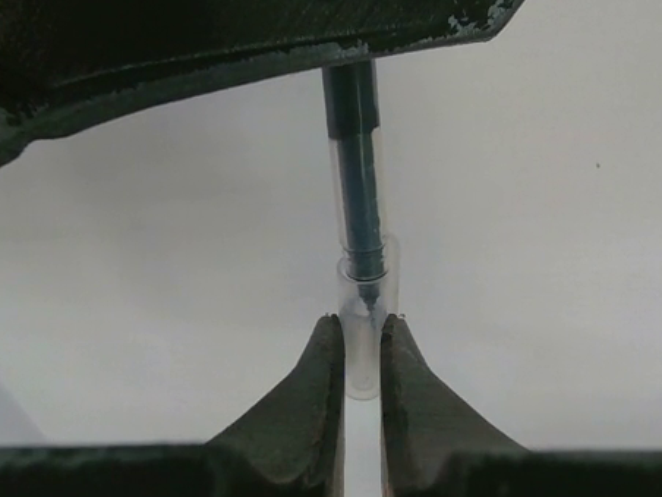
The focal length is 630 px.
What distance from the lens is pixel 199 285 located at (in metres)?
0.432

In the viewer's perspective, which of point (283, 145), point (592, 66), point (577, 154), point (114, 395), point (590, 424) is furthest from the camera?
point (114, 395)

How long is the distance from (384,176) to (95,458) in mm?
288

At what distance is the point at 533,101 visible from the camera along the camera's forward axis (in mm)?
260

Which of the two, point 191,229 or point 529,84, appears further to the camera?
point 191,229

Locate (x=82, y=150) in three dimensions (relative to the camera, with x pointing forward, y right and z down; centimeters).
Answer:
(40.1, -15.3, -6.1)

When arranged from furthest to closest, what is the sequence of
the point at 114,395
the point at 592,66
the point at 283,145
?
the point at 114,395
the point at 283,145
the point at 592,66

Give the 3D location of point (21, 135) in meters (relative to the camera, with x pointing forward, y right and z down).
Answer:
(0.077, -0.036, -0.013)

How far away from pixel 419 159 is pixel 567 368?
145 mm

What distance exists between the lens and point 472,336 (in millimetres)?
355

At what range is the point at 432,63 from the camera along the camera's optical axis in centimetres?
27.0

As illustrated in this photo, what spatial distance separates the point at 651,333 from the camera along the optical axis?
303 mm

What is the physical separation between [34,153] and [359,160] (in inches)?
14.46

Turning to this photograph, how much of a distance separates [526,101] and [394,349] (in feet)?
0.596

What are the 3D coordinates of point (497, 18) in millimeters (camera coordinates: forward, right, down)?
(106, 28, -39)

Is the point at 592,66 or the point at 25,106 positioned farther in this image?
the point at 592,66

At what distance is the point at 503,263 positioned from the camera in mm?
315

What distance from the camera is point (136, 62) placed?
8.2 centimetres

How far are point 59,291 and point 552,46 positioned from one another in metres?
0.422

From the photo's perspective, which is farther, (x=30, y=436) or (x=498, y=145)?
(x=30, y=436)

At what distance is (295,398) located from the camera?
0.094 m

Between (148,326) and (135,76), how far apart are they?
42.8 centimetres

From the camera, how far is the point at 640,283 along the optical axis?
11.36 inches
